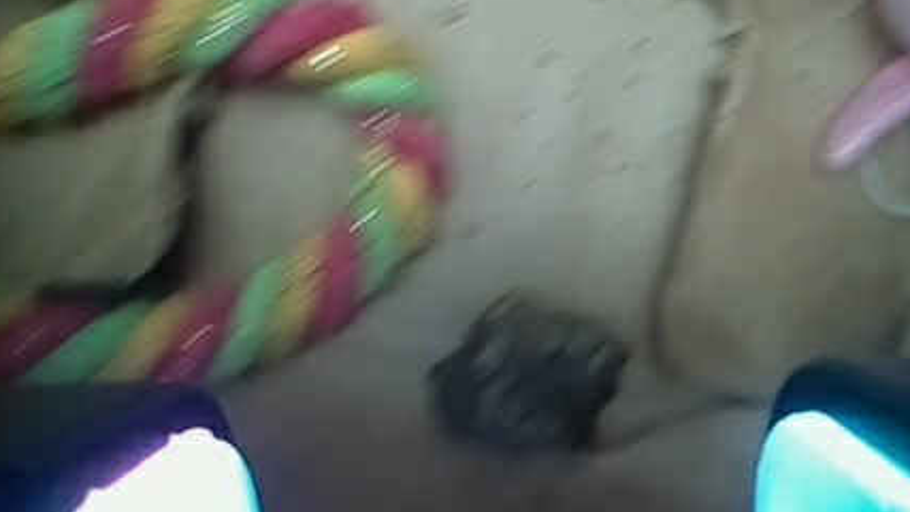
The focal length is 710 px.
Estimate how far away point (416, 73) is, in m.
0.144
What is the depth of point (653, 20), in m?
0.161
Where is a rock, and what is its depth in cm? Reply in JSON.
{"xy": [525, 376], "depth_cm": 14.8}
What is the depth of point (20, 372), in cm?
13.4
